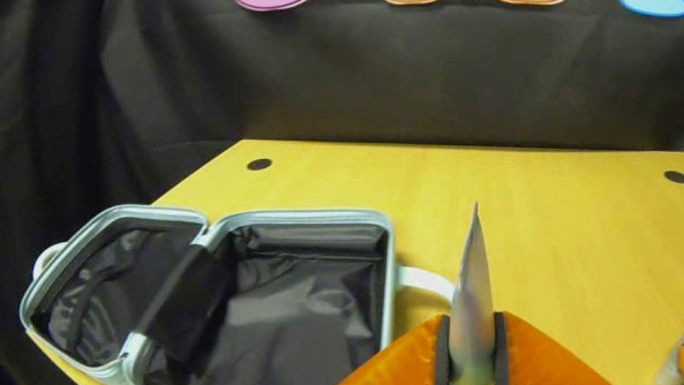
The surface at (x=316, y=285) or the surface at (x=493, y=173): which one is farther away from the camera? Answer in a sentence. As for the surface at (x=316, y=285) and the surface at (x=493, y=173), the farther away is the surface at (x=493, y=173).
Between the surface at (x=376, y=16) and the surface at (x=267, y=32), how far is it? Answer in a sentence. The segment joining the surface at (x=267, y=32) and the surface at (x=376, y=16) has a length of 24.6 centimeters.
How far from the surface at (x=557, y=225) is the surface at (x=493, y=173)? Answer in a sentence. The Euclidean distance from the surface at (x=493, y=173) to the surface at (x=557, y=225) measures 19.1 centimeters.
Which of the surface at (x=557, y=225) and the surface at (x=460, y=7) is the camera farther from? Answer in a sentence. Depth comparison of the surface at (x=557, y=225) and the surface at (x=460, y=7): the farther is the surface at (x=460, y=7).
